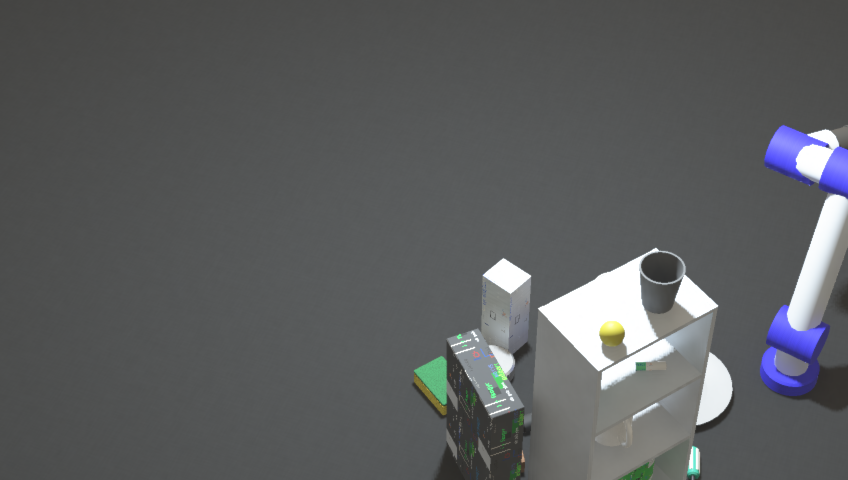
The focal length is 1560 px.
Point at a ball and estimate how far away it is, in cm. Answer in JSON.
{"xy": [612, 333], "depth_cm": 235.1}
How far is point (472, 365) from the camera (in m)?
2.60
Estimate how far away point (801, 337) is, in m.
2.84
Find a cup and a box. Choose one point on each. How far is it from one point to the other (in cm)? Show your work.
Cup: pixel (660, 280), depth ≈ 244.2 cm
Box: pixel (482, 412), depth ≈ 256.9 cm
Offset across the image ≈ 35.1 cm
Depth offset = 256.9 - 244.2 = 12.7 cm
Total distance = √(offset across the image² + depth offset²) = √(35.1² + 12.7²) = 37.3 cm
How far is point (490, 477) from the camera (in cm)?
264.3
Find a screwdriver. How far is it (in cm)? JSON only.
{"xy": [694, 464], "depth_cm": 279.4}
